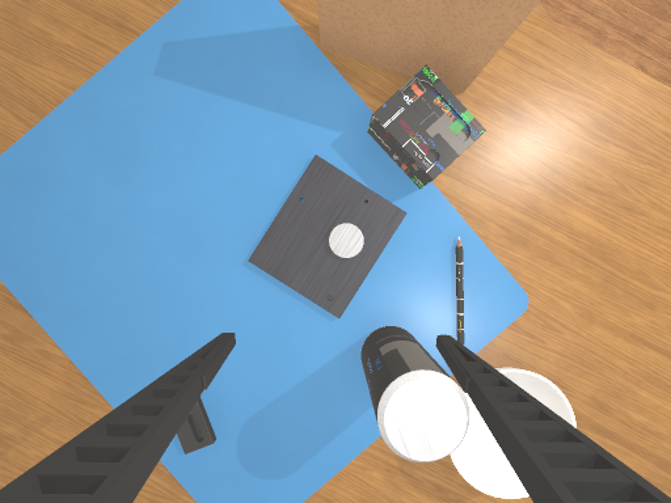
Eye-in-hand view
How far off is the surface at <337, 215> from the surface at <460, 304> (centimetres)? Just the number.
17

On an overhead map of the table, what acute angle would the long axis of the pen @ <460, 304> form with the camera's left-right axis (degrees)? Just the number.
89

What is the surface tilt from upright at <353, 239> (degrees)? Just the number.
89

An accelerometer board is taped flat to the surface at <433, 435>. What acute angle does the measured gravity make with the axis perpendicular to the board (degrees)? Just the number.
0

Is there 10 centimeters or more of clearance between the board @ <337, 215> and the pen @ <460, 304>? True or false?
False

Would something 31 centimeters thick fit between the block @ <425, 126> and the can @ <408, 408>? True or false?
False

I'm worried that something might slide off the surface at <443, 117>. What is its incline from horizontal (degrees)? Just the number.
0

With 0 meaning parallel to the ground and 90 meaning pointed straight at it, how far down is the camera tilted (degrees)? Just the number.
89

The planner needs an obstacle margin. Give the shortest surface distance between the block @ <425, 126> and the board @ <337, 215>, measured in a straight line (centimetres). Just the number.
3

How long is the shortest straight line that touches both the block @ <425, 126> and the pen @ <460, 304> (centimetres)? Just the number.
7

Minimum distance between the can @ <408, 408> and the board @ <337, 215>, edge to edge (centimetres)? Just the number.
4

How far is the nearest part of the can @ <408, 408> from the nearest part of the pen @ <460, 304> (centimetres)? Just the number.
4

